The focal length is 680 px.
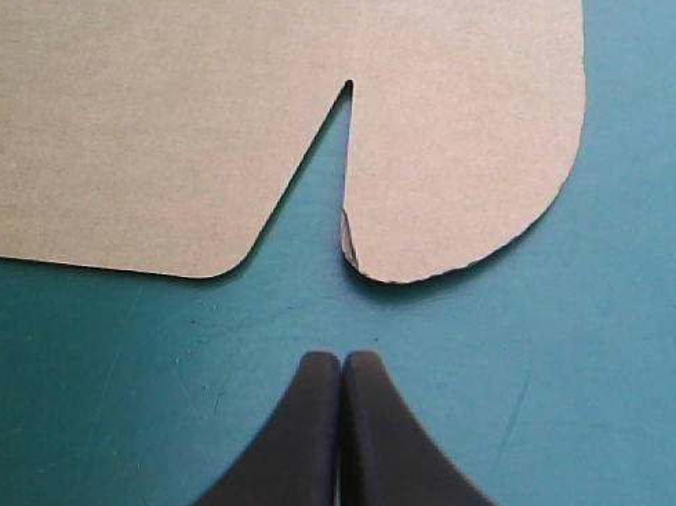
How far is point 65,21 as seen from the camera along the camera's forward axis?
299 millimetres

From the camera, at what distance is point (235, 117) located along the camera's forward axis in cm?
28.0

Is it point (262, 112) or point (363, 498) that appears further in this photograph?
point (262, 112)

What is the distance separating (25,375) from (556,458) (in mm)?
182

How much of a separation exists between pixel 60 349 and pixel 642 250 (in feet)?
0.71

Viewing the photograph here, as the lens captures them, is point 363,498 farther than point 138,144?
No

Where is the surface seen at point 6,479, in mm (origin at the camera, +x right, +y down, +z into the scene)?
(-107, 73, 226)

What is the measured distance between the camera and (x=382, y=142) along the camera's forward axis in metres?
0.28

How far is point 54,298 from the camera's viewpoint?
0.821 ft

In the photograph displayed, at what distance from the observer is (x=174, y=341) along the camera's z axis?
0.24 meters

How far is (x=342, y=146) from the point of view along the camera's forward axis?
0.908 feet

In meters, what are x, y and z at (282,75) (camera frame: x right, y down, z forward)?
(-0.024, -0.076, 0.289)

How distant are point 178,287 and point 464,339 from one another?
0.346 feet

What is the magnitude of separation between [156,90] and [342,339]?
0.436 ft

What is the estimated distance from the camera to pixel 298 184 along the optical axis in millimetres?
270

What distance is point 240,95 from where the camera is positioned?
284mm

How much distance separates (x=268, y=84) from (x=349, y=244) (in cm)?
8.2

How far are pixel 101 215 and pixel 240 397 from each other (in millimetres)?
90

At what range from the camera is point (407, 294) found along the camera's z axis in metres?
0.25

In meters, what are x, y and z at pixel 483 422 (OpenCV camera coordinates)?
(0.049, 0.057, 0.233)

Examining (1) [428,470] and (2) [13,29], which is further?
(2) [13,29]
